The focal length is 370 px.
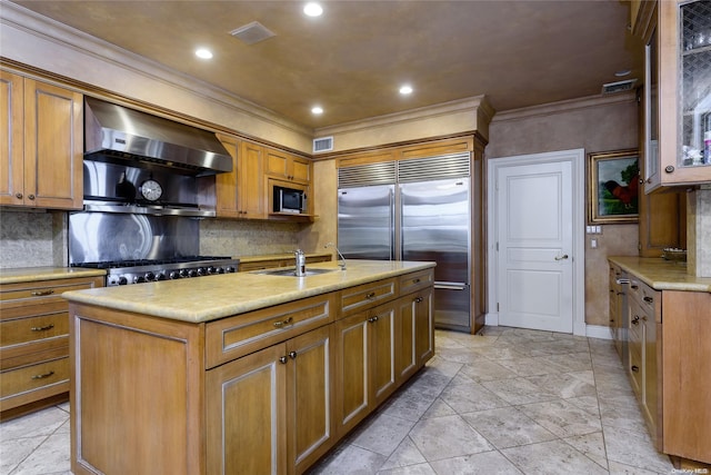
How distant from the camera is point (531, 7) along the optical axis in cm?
254

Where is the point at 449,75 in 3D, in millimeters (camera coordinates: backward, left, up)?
(-3615, -924, 1596)

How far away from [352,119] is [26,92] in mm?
3368

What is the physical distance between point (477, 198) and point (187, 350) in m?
3.91

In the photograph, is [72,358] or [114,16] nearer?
[72,358]

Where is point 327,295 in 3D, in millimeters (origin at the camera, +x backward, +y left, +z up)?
(-1852, 143, -291)

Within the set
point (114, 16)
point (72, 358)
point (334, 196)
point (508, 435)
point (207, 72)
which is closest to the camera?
point (72, 358)

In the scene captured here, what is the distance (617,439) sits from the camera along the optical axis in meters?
2.11

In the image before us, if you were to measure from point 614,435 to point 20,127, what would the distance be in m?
4.38

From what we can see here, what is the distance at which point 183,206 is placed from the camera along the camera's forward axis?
13.1 feet

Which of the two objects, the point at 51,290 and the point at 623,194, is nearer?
the point at 51,290

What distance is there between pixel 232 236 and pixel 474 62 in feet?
11.0

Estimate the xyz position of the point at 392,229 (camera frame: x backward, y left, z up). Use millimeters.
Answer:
(-4855, -492, 103)

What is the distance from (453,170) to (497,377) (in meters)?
2.41

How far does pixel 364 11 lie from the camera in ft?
8.53

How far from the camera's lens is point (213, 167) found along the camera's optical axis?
12.3 ft

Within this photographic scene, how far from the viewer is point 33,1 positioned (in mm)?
2473

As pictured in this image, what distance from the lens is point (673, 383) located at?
71.6 inches

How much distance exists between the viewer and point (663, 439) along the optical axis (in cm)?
183

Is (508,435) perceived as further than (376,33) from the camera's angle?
No

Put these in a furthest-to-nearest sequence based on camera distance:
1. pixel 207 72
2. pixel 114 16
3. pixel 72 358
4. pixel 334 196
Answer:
1. pixel 334 196
2. pixel 207 72
3. pixel 114 16
4. pixel 72 358

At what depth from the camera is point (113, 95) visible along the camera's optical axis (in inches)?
124

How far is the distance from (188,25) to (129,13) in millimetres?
380
